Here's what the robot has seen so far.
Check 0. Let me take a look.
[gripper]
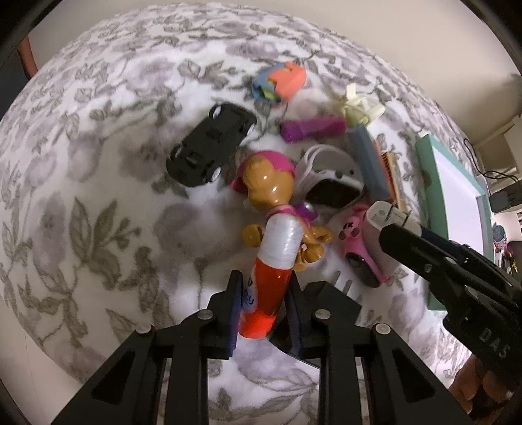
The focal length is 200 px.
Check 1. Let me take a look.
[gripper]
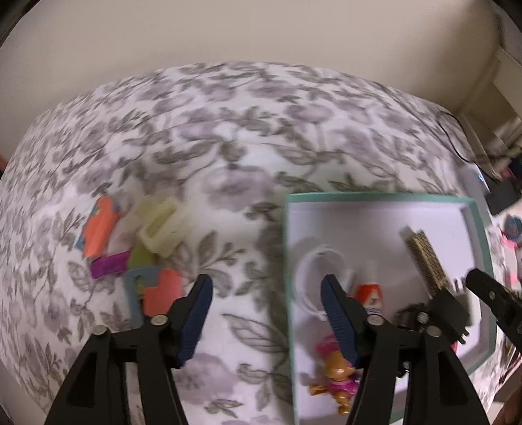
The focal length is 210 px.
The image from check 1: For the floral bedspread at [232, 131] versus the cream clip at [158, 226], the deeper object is the floral bedspread.
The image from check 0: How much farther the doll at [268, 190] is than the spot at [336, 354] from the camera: 58 millimetres.
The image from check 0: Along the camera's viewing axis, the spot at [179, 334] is 64 millimetres out.
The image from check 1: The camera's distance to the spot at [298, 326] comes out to 166 millimetres.
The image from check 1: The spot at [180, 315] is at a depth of 75 millimetres.
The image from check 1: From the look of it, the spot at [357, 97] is 305 millimetres from the camera.
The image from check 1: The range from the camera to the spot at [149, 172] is 233 millimetres.
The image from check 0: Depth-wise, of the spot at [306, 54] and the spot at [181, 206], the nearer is the spot at [181, 206].
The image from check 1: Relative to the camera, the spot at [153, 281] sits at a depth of 159 millimetres.
